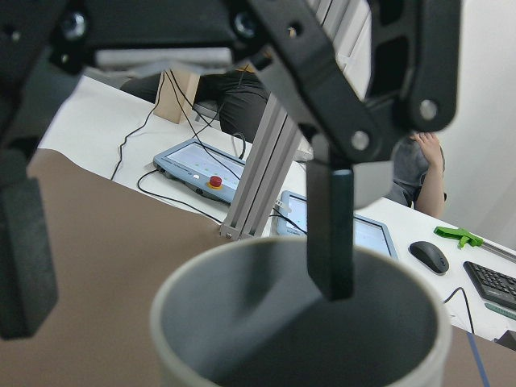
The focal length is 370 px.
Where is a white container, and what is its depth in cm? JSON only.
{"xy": [240, 316], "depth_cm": 14.5}
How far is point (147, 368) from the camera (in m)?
0.378
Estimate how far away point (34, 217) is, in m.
0.106
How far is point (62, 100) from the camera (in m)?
0.103
